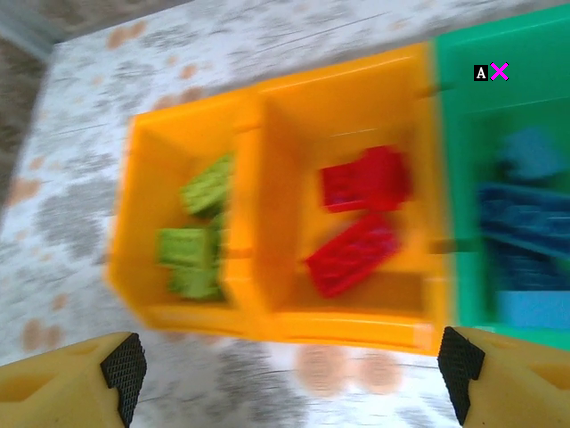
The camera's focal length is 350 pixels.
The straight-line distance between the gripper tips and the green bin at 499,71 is 0.206 metres.
